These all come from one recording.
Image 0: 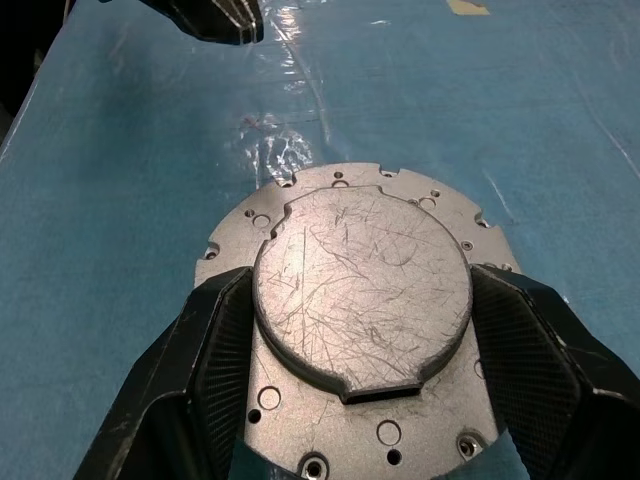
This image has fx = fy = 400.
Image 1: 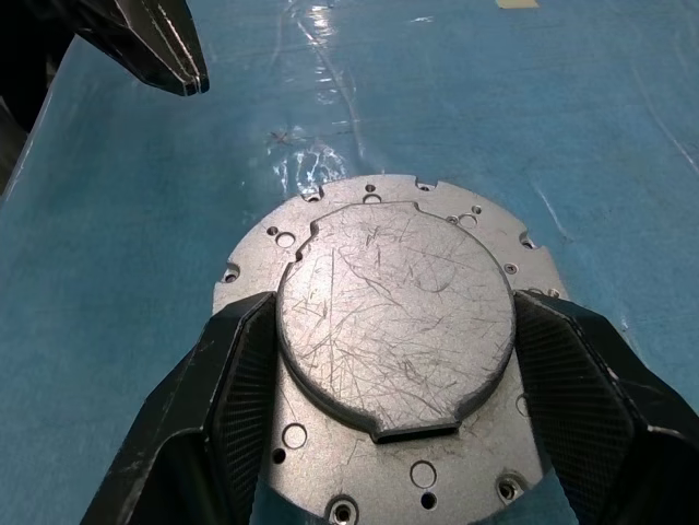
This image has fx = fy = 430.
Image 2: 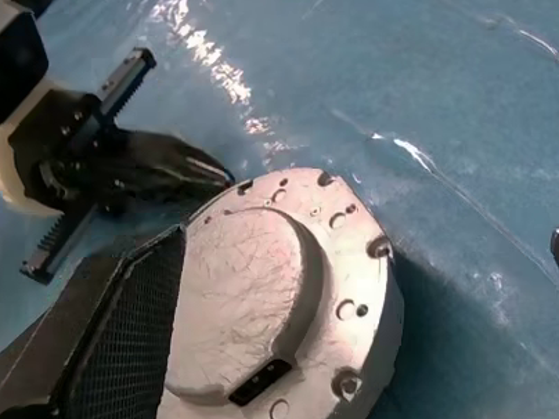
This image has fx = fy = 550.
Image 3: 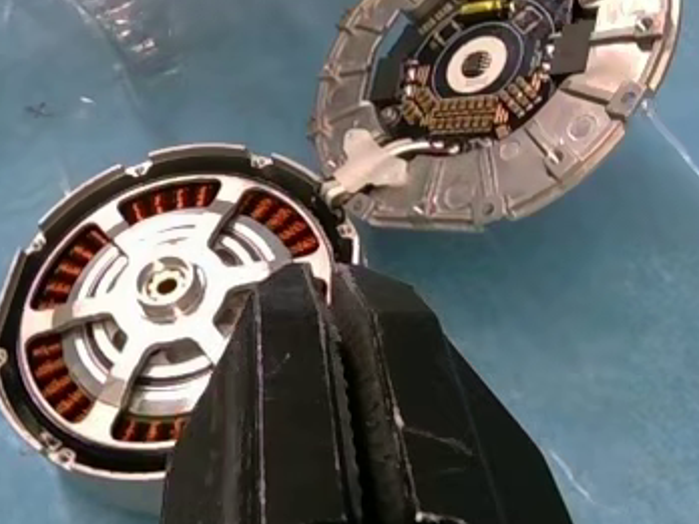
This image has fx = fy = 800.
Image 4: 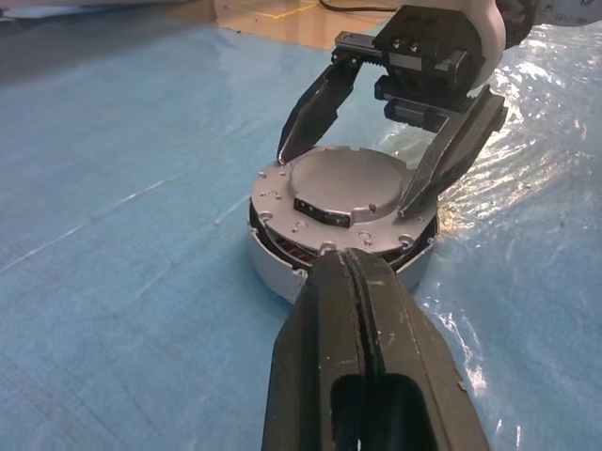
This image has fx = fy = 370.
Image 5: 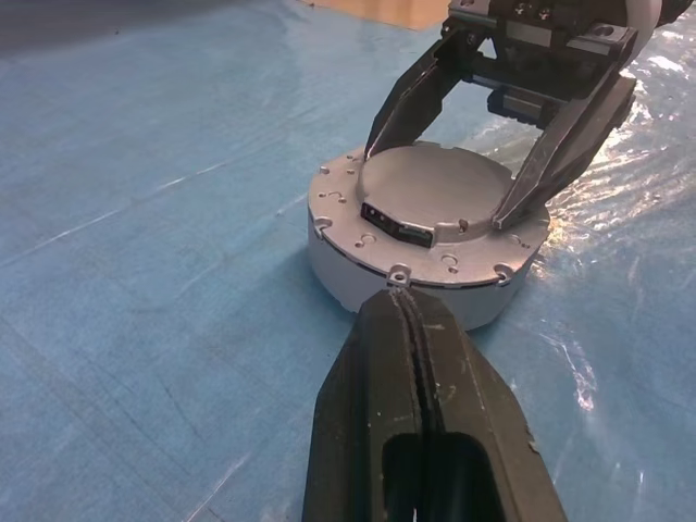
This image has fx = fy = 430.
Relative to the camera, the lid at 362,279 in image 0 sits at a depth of 10 cm.
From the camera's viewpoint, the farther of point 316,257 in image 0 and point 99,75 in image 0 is point 99,75 in image 0.
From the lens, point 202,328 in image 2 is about 16 cm away.
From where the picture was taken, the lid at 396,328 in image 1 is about 9 cm away.
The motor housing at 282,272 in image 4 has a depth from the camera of 16 cm.
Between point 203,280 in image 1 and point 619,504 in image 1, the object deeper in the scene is point 203,280 in image 1.
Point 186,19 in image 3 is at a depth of 30 cm.
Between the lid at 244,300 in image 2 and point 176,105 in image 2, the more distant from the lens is point 176,105 in image 2.
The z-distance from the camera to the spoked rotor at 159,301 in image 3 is 18 cm.
